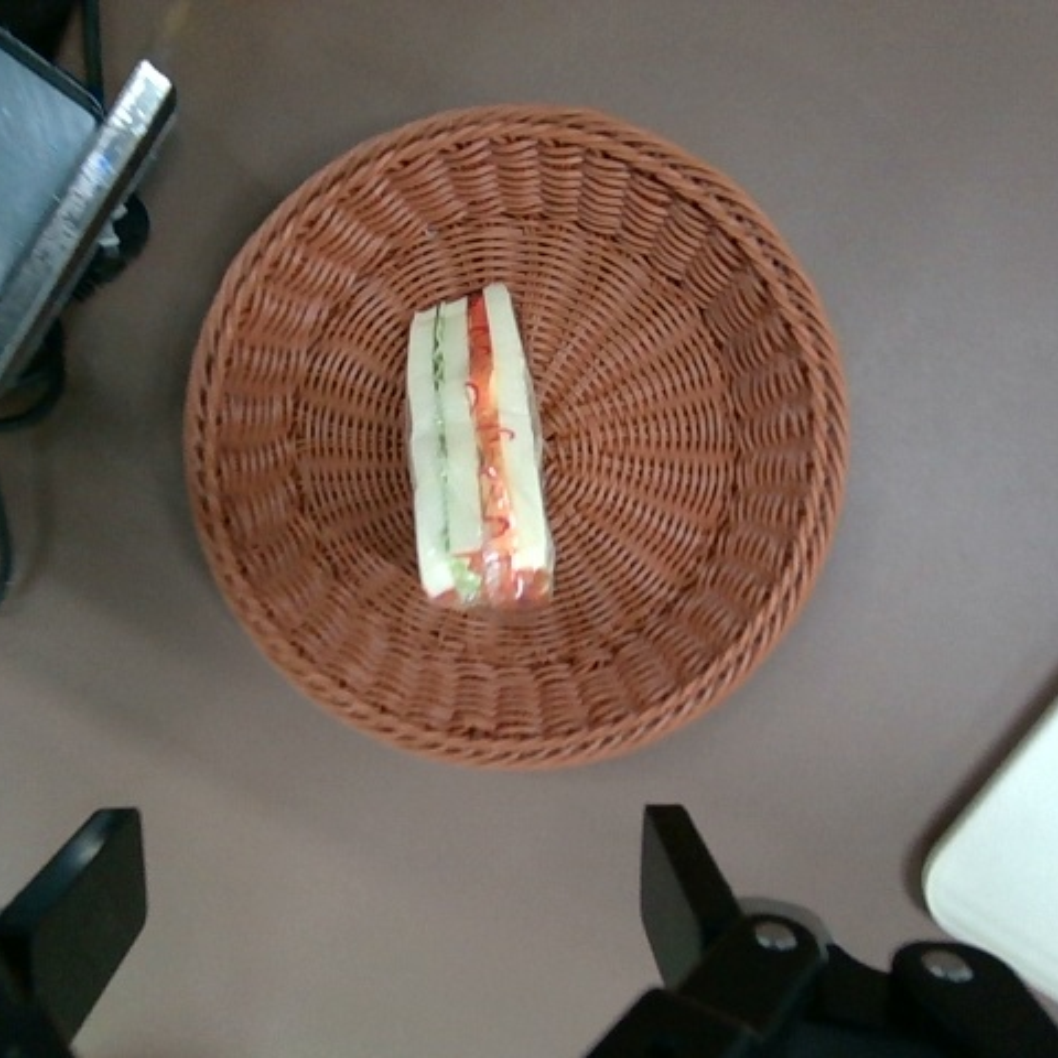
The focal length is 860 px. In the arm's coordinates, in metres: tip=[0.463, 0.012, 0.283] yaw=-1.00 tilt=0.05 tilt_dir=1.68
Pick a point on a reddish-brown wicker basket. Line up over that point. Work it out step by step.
Reddish-brown wicker basket: pixel (682, 351)
Spot straight below the gripper: (504, 564)
Offset right in the image ≈ 0.087 m
Offset up in the image ≈ 0.106 m
Image right, in the arm's axes = (cos(yaw), sin(yaw)) = (cos(-1.00), sin(-1.00)) = (0.540, -0.841)
Image up, in the arm's axes = (-sin(yaw), cos(yaw)) = (0.841, 0.540)
Move = offset right * image right + offset up * image up = 0.087 * (0.540, -0.841) + 0.106 * (0.841, 0.540) = (0.136, -0.016) m
Goal = tip + move = (0.463, 0.012) + (0.136, -0.016) = (0.599, -0.004) m
Distance to move = sqrt(0.136^2 + (-0.016)^2) = 0.137 m
Lined up before moving (within 0.02 m)? 0.137 >= 0.02, so no
